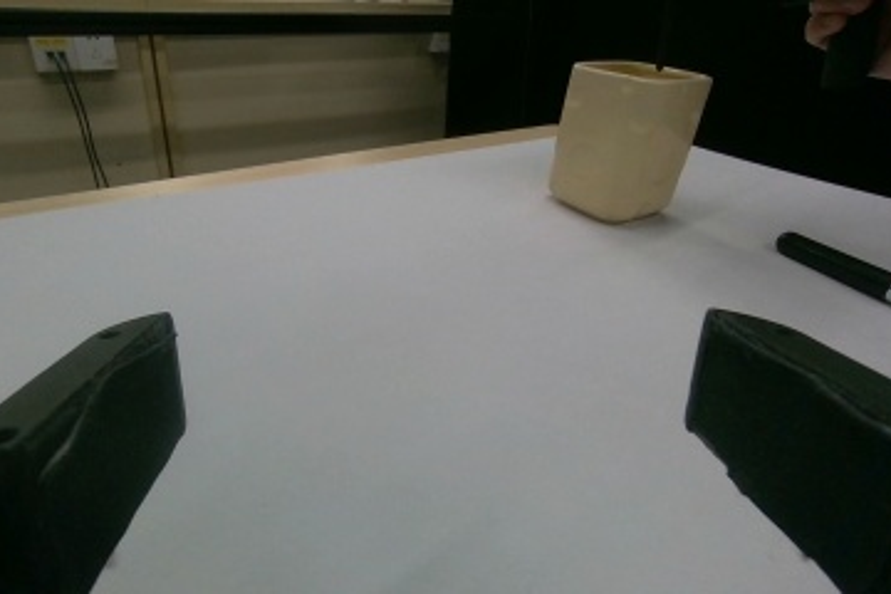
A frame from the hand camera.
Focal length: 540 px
Prompt: Toward the cup at (634, 105), how far does the pen at (877, 283) need to go in each camera direction: left/right, up/down, forward/back? (Unit: centimeters) Positive means right and down and forward.
Response: (-13.8, -12.6, 3.5)

Prompt: Is the cup too wide for fingers limited to a 20 centimeters opening? Write 1 for yes and 0 for no.
Response: 0

